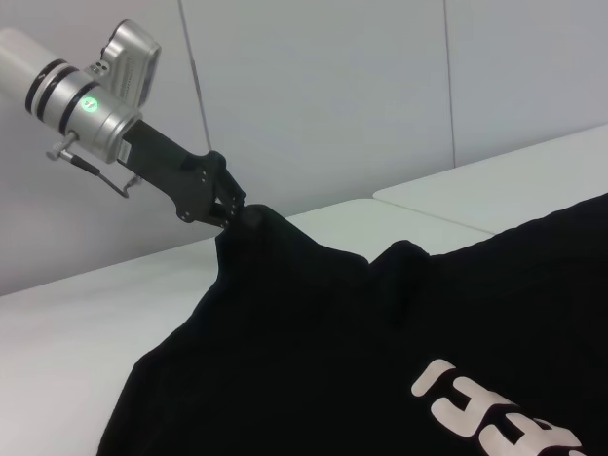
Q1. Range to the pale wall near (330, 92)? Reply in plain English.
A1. Relative to the camera, the pale wall near (330, 92) sits at a depth of 88 centimeters.

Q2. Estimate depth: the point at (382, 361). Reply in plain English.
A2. The camera is separated from the point at (382, 361) by 41 centimeters.

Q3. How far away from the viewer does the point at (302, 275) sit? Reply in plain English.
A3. The point at (302, 275) has a depth from the camera of 54 centimeters.

